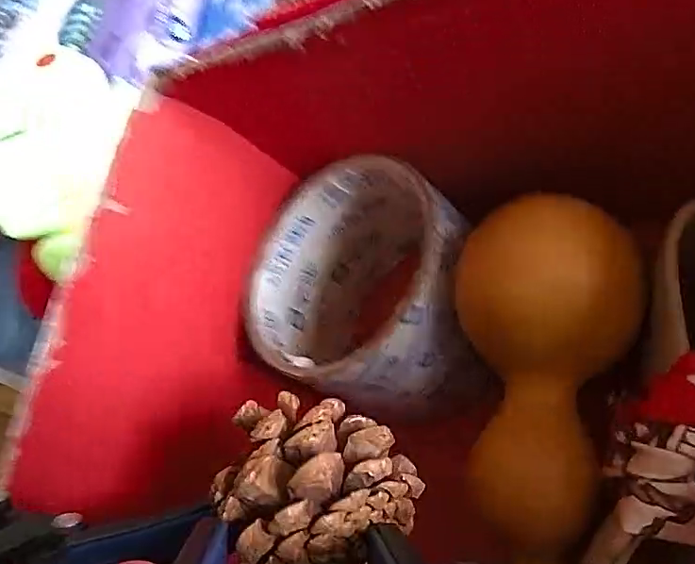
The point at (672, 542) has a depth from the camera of 0.163 meters.
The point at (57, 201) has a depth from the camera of 0.434 meters.
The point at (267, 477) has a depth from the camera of 0.139 meters.
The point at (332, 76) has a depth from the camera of 0.206 meters.
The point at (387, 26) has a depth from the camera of 0.177 meters.
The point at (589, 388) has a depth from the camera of 0.197 meters.
